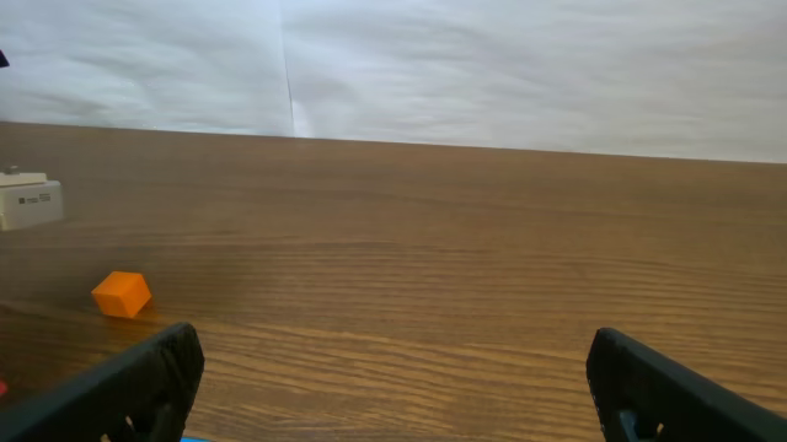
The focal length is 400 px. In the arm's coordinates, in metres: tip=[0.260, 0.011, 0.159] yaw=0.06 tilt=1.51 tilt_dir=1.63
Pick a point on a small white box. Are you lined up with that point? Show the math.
Small white box: at (25, 201)
Spot straight below the gripper: below the image
Offset right in the image ~ -0.208 m
Offset up in the image ~ 0.126 m
Image right, in the arm's axes = (cos(yaw), sin(yaw)) = (cos(0.06), sin(0.06)) = (0.998, 0.060)
Image up, in the arm's axes = (-sin(yaw), cos(yaw)) = (-0.060, 0.998)
Move = offset right * image right + offset up * image up = -0.208 * (0.998, 0.060) + 0.126 * (-0.060, 0.998) = (-0.215, 0.113) m
New position = tip + move = (0.260, 0.011) + (-0.215, 0.113) = (0.045, 0.124) m
Distance to move = sqrt((-0.215)**2 + 0.113**2) = 0.243 m
Lined up (within 0.02 m)? 0.243 >= 0.02, so no
